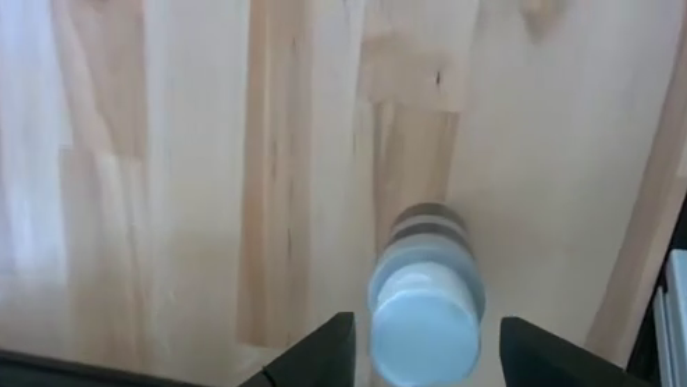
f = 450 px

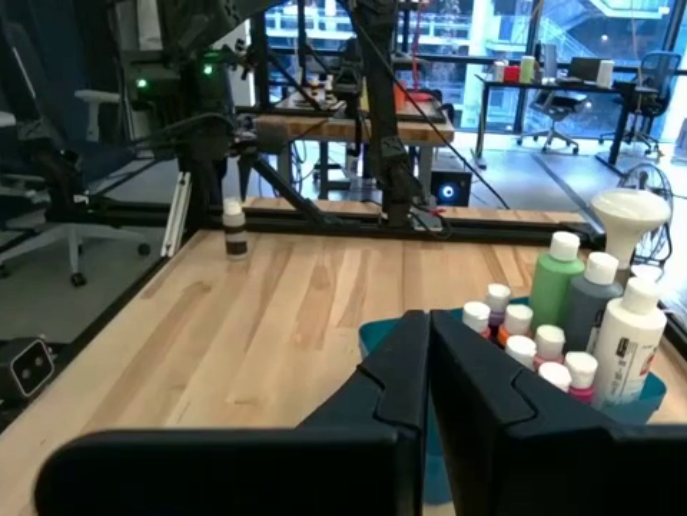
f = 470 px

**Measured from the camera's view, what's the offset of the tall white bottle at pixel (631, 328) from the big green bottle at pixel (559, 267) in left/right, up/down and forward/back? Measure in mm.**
32 mm to the right / 50 mm down / 84 mm back

